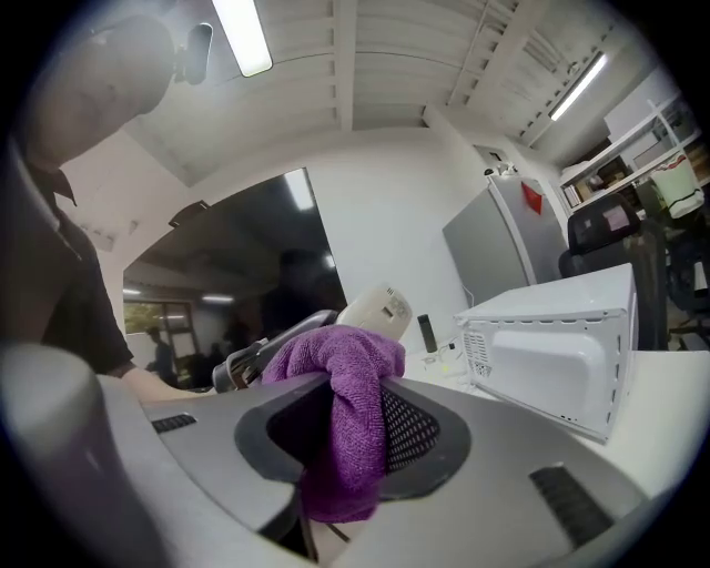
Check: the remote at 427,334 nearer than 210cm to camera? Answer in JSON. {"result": true}
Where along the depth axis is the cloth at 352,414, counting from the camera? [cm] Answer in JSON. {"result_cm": 8}
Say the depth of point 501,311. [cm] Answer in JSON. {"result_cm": 33}
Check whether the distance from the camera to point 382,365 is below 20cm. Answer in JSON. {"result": true}
